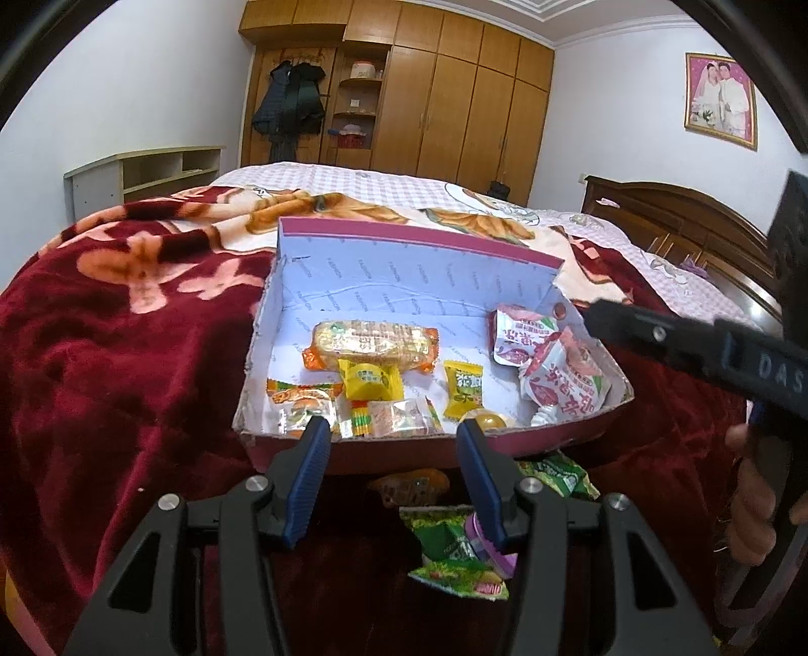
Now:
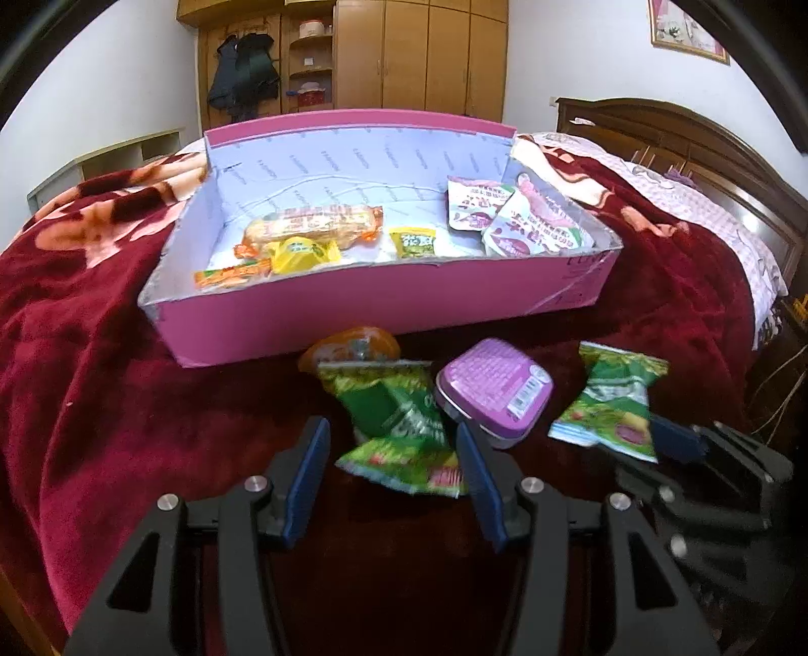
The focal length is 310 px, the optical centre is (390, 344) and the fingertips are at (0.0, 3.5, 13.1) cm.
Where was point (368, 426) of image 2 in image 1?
[433, 552]
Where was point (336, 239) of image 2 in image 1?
[398, 365]
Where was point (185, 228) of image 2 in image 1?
[262, 335]
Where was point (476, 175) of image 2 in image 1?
[520, 300]
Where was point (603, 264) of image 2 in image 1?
[613, 414]
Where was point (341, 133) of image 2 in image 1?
[410, 248]
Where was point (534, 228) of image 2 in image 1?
[566, 379]
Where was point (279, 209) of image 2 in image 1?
[341, 311]
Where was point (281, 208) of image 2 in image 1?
[342, 311]
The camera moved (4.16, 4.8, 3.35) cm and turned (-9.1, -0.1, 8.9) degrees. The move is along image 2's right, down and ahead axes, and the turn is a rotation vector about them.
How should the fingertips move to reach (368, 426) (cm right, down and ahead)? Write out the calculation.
Match in image 1: (433, 552)
Lens distortion: too large to triangulate
Depth ≈ 11.4 cm
Right of the camera = (x - centre x) * depth / focal length = (368 - 390) * 11.4 / 310 = -0.8 cm
Down from the camera = (y - centre y) * depth / focal length = (426 - 344) * 11.4 / 310 = 3.0 cm
From the fingertips = (right, down, depth) - fingertips = (-0.8, 3.0, 11.4) - (0.0, 3.5, 13.1) = (-0.8, -0.5, -1.7) cm
Between the fingers? yes
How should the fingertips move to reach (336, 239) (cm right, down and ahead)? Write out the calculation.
Match in image 1: (398, 365)
Lens distortion: too large to triangulate
Depth ≈ 19.5 cm
Right of the camera ≈ -3.6 cm
Down from the camera ≈ -6.9 cm
From the fingertips = (right, down, depth) - fingertips = (-3.6, -6.9, 19.5) - (0.0, 3.5, 13.1) = (-3.6, -10.4, 6.4) cm
Between the fingers? no
